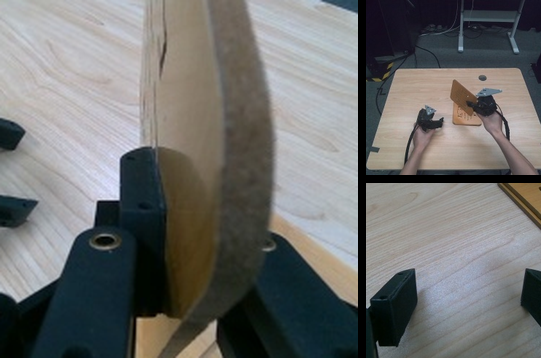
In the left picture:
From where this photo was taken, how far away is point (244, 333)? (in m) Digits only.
0.072
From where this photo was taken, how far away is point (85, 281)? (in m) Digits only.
0.063
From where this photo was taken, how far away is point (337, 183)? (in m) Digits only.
0.287
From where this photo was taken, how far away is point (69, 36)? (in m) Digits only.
0.389
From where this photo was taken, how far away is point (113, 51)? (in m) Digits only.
0.375
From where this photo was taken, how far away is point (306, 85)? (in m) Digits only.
0.348
